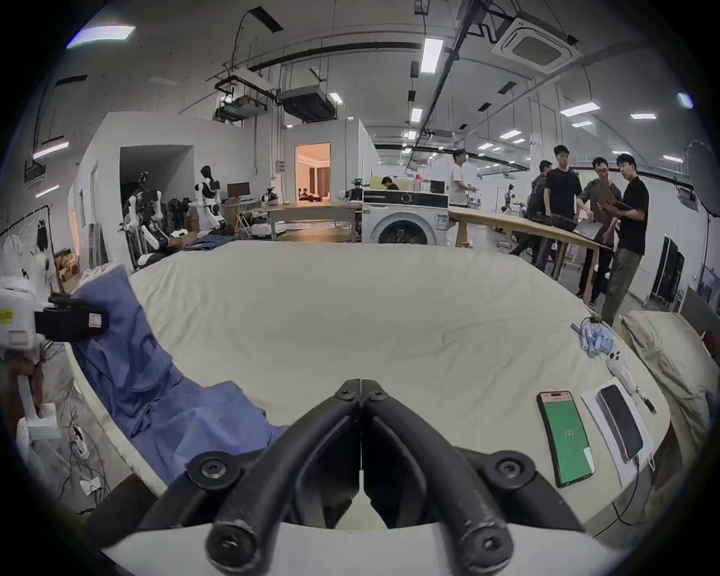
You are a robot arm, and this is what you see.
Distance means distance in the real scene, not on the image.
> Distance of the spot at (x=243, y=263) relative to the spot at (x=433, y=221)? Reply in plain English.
Straight-line distance, the spot at (x=433, y=221) to the spot at (x=243, y=263): 1.17 m.
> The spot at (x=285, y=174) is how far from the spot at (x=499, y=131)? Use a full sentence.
The actual distance between the spot at (x=499, y=131) and the spot at (x=285, y=174) is close to 7.54 m.
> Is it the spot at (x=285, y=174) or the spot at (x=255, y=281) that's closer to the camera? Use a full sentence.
In the depth comparison of the spot at (x=285, y=174) and the spot at (x=255, y=281), the closer one is the spot at (x=255, y=281).
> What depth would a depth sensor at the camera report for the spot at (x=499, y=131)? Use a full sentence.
The estimated depth of the spot at (x=499, y=131) from the camera is 5.07 m.
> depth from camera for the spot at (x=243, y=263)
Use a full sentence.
The distance between the lens and the spot at (x=243, y=263) is 0.76 m.
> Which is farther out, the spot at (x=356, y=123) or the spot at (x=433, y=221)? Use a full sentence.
Of the spot at (x=356, y=123) and the spot at (x=433, y=221), the one with the larger depth is the spot at (x=356, y=123).
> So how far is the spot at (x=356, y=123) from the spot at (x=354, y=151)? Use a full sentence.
The distance separating the spot at (x=356, y=123) and the spot at (x=354, y=151) is roughly 0.88 m.
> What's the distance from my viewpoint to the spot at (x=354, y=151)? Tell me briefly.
The spot at (x=354, y=151) is at a depth of 5.35 m.
